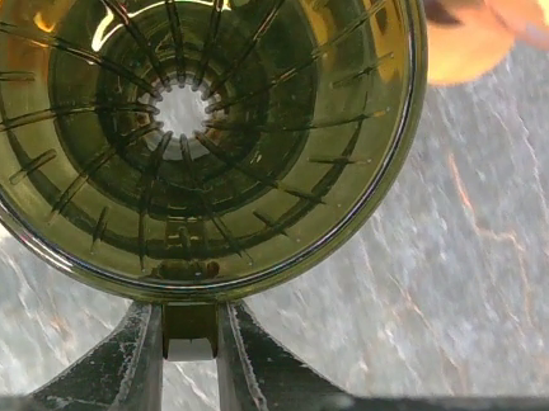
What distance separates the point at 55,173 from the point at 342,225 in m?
0.07

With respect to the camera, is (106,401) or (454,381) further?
(454,381)

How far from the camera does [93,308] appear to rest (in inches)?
15.02

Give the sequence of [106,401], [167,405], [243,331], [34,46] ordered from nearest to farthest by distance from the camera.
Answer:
[106,401] < [243,331] < [34,46] < [167,405]

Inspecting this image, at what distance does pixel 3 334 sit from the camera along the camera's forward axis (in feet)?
1.17

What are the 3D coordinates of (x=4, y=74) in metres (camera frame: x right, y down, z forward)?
(-0.063, -0.031, 0.121)

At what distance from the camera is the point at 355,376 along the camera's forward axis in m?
0.48

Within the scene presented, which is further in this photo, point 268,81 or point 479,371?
point 479,371

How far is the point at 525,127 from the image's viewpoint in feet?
1.75

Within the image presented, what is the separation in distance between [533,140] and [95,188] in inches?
19.28

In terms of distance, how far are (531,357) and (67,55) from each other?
1.785 feet

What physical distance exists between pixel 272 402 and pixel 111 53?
4.80 inches

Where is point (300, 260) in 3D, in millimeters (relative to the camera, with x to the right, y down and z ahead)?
(5, 12, 124)

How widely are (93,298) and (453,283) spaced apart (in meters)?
0.32

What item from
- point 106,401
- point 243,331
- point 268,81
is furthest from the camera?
point 268,81

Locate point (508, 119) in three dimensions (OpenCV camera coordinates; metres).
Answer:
(0.207, -0.076, 0.526)

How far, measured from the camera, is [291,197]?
14.5 cm

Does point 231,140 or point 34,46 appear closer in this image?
point 34,46

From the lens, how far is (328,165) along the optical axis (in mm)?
142

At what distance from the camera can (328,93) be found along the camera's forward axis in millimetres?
149

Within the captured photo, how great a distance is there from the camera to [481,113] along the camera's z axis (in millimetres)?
513

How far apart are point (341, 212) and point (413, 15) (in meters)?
0.04

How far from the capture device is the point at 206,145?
0.593 feet
